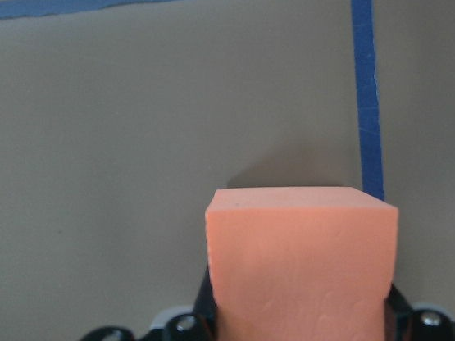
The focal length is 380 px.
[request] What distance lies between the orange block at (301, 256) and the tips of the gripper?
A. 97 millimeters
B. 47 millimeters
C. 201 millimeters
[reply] B. 47 millimeters
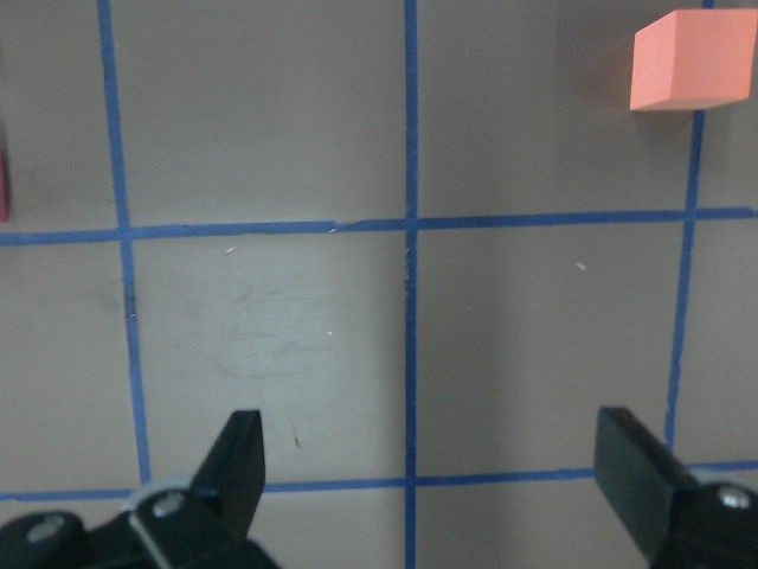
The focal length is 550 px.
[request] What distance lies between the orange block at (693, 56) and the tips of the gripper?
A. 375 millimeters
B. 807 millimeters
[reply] A. 375 millimeters
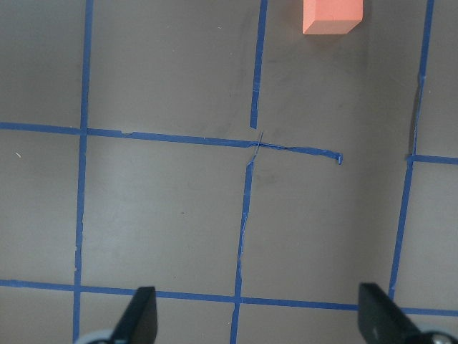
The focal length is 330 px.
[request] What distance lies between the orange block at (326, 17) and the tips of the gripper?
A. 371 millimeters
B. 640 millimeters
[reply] A. 371 millimeters
